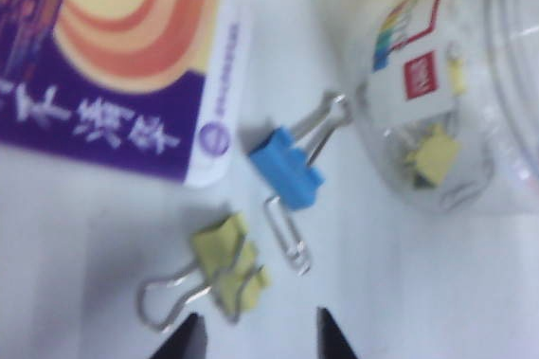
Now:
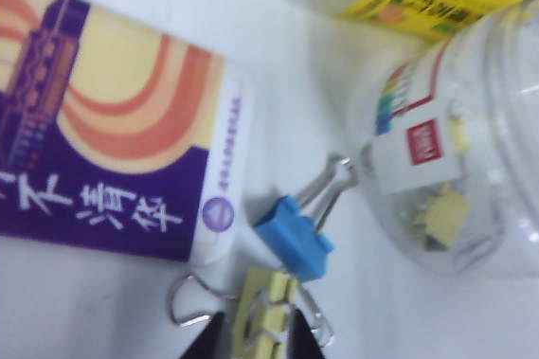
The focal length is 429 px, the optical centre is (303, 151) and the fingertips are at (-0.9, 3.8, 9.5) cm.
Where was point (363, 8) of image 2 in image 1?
out of view
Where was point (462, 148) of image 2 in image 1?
[458, 88]
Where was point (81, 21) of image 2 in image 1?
out of view
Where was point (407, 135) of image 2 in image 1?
[404, 70]
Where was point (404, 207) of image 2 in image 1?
[396, 144]
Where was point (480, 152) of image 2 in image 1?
[476, 92]
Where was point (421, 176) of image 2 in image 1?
[415, 110]
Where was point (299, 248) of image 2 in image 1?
[291, 178]
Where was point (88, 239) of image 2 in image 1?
[86, 154]
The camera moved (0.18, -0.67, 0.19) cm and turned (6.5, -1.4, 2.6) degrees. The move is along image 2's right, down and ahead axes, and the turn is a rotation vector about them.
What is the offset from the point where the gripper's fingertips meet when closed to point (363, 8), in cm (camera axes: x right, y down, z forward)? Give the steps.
Match in image 1: out of view, so can't triangulate
Depth ≈ 17.1 cm
Right of the camera = (x - centre x) · depth / focal length = (363 - 303) · 17.1 / 429 = 2.4 cm
Down from the camera = (y - centre y) · depth / focal length = (8 - 151) · 17.1 / 429 = -5.7 cm
From the fingertips = (right, down, depth) - fingertips = (2.4, -5.7, 17.1) - (-0.9, 3.8, 9.5) = (3.3, -9.5, 7.6) cm
Is that point where the fingertips would close? no
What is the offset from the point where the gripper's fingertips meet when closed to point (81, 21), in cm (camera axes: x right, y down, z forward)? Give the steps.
Match in image 1: out of view, so can't triangulate
Depth ≈ 12.4 cm
Right of the camera = (x - centre x) · depth / focal length = (81 - 303) · 12.4 / 429 = -6.4 cm
Down from the camera = (y - centre y) · depth / focal length = (21 - 151) · 12.4 / 429 = -3.8 cm
From the fingertips = (right, down, depth) - fingertips = (-6.4, -3.8, 12.4) - (-0.9, 3.8, 9.5) = (-5.5, -7.6, 2.9) cm
Is that point where the fingertips would close? no
